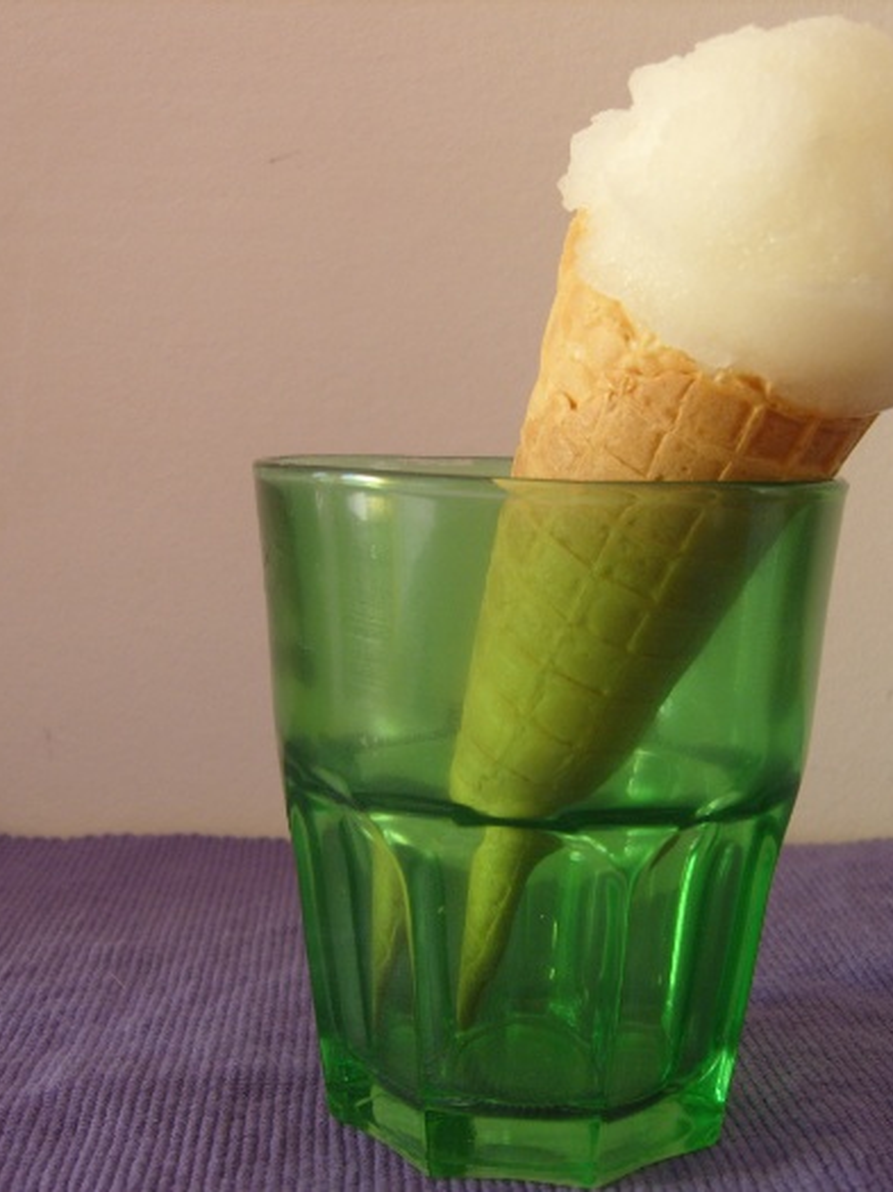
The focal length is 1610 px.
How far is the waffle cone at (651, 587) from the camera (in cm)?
24.1
